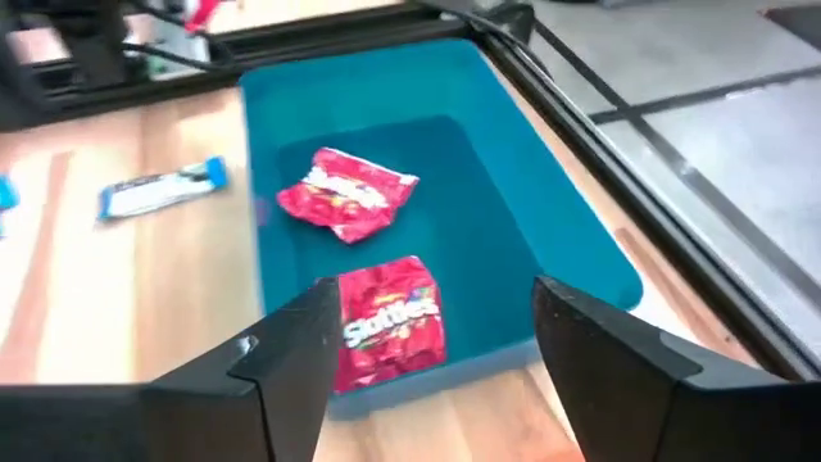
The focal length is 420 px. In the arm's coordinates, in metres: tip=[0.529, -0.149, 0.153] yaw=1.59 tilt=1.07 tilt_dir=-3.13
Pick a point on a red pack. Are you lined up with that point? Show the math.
Red pack: pixel (352, 193)
Going straight down, the gripper lands at: (428, 443)
Error right in the picture ≈ -0.051 m
Error up in the picture ≈ 0.158 m
Picture right, in the arm's axes = (cos(yaw), sin(yaw)) = (cos(1.59), sin(1.59)) = (-0.019, 1.000)
Picture up, in the arm's axes = (-sin(yaw), cos(yaw)) = (-1.000, -0.019)
Move = error right · picture right + error up · picture up = -0.051 · (-0.019, 1.000) + 0.158 · (-1.000, -0.019) = (-0.157, -0.054) m
New position = tip + move = (0.529, -0.149) + (-0.157, -0.054) = (0.372, -0.203) m
Distance to move = √((-0.157)² + (-0.054)²) = 0.166 m
Lined up (within 0.02 m)? 0.166 ≥ 0.02, so no
